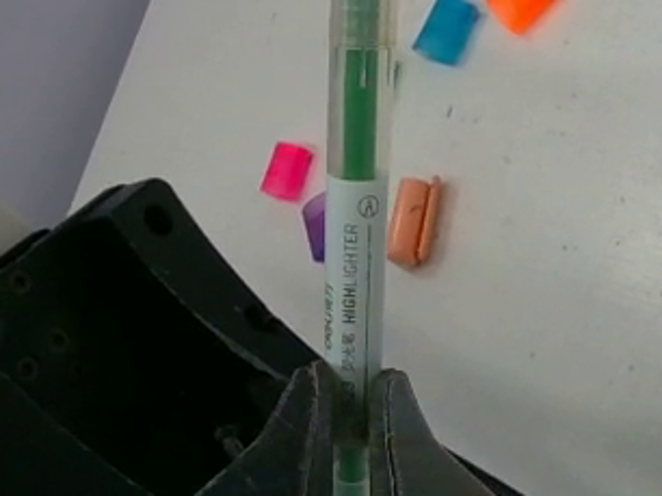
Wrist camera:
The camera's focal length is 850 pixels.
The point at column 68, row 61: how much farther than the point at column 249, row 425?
50.8 cm
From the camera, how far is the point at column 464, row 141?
40.9 cm
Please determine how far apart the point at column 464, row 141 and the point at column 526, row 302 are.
9.1 cm
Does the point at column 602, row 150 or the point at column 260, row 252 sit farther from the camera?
the point at column 260, row 252
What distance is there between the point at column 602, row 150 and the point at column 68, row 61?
49.2 cm
